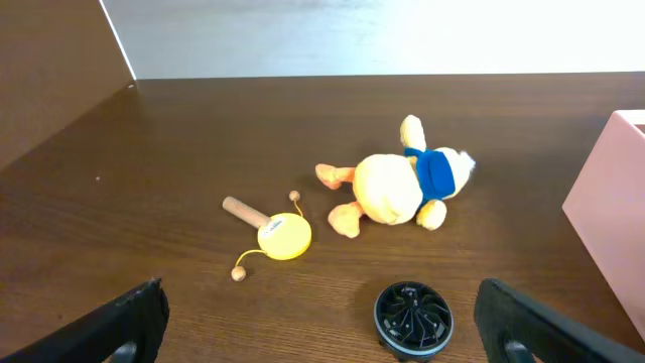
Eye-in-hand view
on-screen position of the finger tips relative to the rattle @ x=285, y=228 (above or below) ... below
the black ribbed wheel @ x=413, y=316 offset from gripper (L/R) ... 60 mm to the right
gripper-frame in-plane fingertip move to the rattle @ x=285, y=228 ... 36 mm to the left; 102 mm down
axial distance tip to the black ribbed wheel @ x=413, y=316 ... 86 mm
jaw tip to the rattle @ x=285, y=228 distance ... 216 mm
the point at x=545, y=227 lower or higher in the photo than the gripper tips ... higher
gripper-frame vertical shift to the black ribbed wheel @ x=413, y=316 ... 104 mm down
